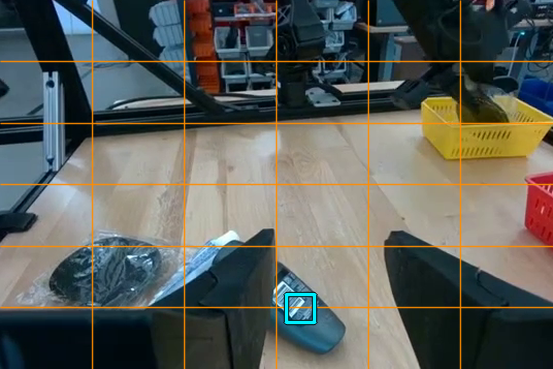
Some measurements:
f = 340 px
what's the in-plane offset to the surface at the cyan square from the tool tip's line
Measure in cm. 0.7 cm to the left and 11.0 cm down
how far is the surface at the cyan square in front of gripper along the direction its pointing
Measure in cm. about 9.7 cm
